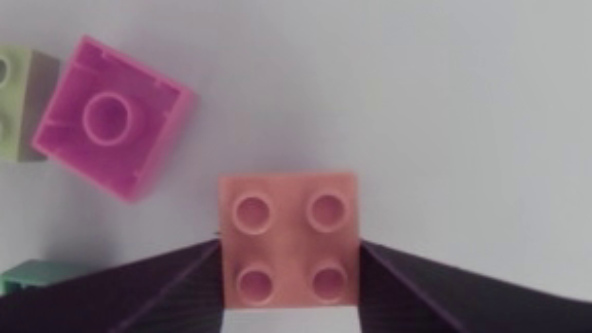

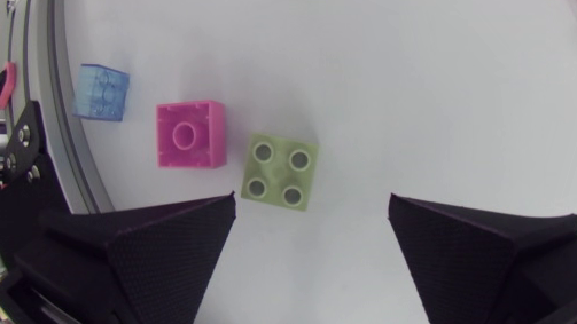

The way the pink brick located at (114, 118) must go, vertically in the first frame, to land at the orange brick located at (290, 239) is down.
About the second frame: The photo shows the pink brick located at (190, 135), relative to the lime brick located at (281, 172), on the left.
